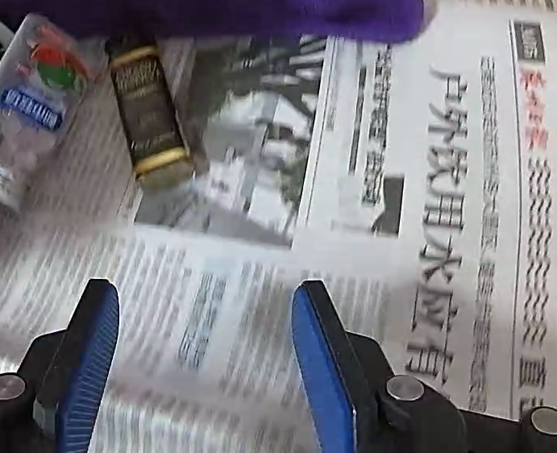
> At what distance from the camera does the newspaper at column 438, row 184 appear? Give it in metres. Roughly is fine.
0.17 metres.
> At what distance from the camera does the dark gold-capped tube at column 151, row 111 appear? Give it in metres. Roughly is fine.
0.19 metres.
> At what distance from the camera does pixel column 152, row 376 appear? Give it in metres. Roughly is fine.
0.15 metres.
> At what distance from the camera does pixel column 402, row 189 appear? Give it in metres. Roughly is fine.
0.17 metres.
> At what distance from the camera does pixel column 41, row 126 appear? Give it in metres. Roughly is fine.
0.18 metres.
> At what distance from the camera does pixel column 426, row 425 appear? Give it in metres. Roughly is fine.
0.07 metres.
